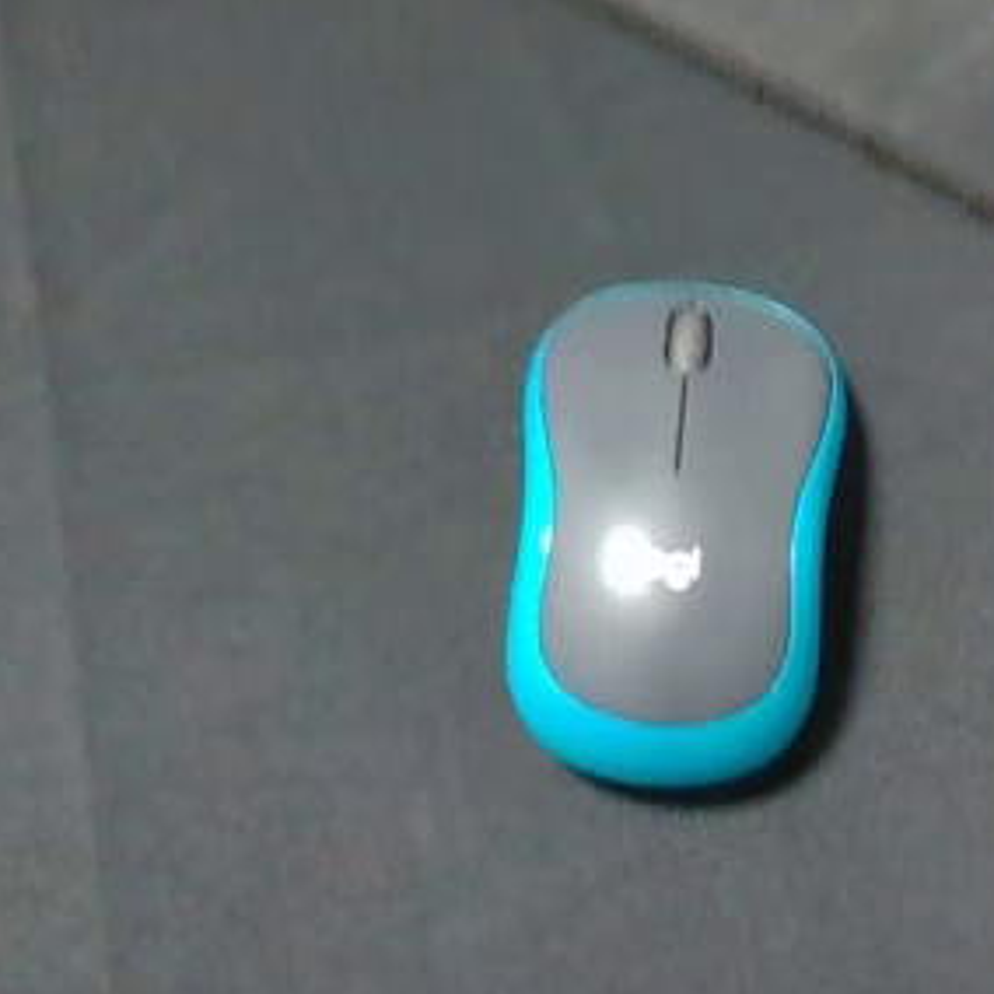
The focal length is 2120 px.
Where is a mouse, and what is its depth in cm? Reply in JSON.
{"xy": [687, 400], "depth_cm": 36.3}
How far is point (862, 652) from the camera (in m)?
0.38
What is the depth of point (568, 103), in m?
0.42
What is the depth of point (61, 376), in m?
0.39
